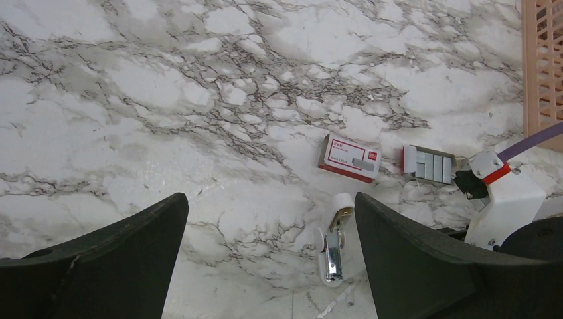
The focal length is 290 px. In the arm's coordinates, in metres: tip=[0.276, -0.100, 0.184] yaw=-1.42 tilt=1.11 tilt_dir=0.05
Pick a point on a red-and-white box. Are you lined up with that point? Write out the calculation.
Red-and-white box: at (350, 159)
Spot straight below the gripper: (243, 214)
Gap right in the picture ≈ 0.120 m
Gap up in the picture ≈ 0.063 m
Picture right, in the arm's axes = (cos(yaw), sin(yaw)) = (cos(-1.42), sin(-1.42)) = (0.150, -0.989)
Picture up, in the arm's axes = (-sin(yaw), cos(yaw)) = (0.989, 0.150)
Move = gap right · picture right + gap up · picture up = 0.120 · (0.150, -0.989) + 0.063 · (0.989, 0.150) = (0.080, -0.109) m
New position = tip + move = (0.276, -0.100) + (0.080, -0.109) = (0.356, -0.209) m
Distance to move = √(0.080² + (-0.109)²) = 0.135 m
Lined up (within 0.02 m)? 0.135 ≥ 0.02, so no
